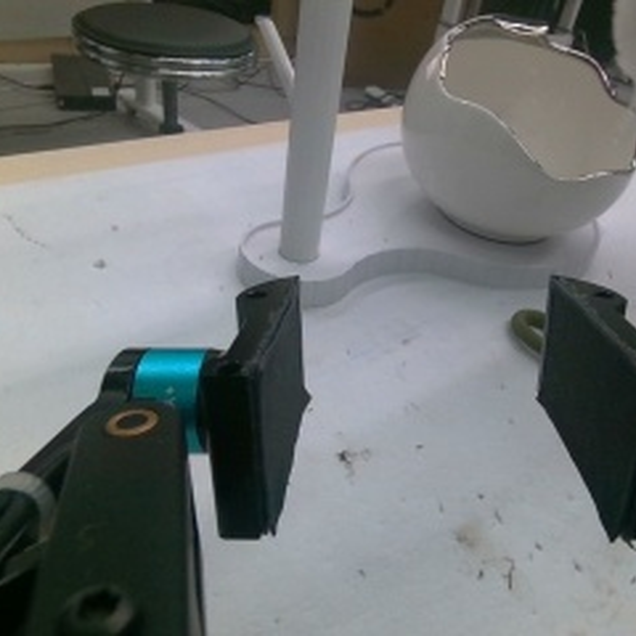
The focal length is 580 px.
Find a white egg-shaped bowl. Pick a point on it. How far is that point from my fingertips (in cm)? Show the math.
Where the fingertips would meet: at (423, 356), depth ≈ 11.4 cm
White egg-shaped bowl: at (536, 168), depth ≈ 27.7 cm
Forward = object depth - fingertip depth = 27.7 - 11.4 = 16.3 cm
Right of the fingertips ≈ 6.9 cm
Down from the fingertips ≈ -8.0 cm
Total distance = sqrt(forward^2 + right^2 + down^2) = sqrt(16.3^2 + 6.9^2 + (-8.0)^2) = 19.4 cm
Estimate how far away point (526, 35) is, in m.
0.334
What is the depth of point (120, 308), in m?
0.253
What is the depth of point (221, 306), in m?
0.268
